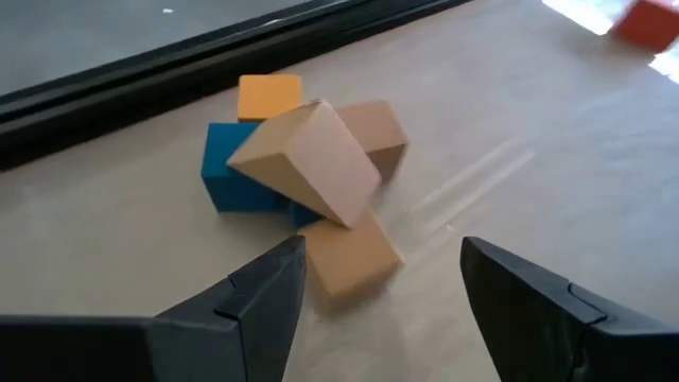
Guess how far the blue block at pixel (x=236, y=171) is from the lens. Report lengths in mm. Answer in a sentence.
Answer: The blue block at pixel (x=236, y=171) sits 141 mm from the camera.
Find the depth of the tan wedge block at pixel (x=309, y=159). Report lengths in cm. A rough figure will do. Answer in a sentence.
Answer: The z-distance from the camera to the tan wedge block at pixel (x=309, y=159) is 13 cm.
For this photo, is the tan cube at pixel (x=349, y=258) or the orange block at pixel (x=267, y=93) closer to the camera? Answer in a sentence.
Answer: For the tan cube at pixel (x=349, y=258) versus the orange block at pixel (x=267, y=93), closer to the camera is the tan cube.
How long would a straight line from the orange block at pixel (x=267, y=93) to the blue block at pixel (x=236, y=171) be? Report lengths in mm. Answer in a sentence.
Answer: Going straight from the orange block at pixel (x=267, y=93) to the blue block at pixel (x=236, y=171) covers 45 mm.
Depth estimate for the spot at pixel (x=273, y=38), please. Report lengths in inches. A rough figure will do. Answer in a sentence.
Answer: From the viewpoint of this photo, the spot at pixel (x=273, y=38) is 9 in away.
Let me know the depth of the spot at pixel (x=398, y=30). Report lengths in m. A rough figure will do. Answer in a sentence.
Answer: The z-distance from the camera to the spot at pixel (x=398, y=30) is 0.26 m.
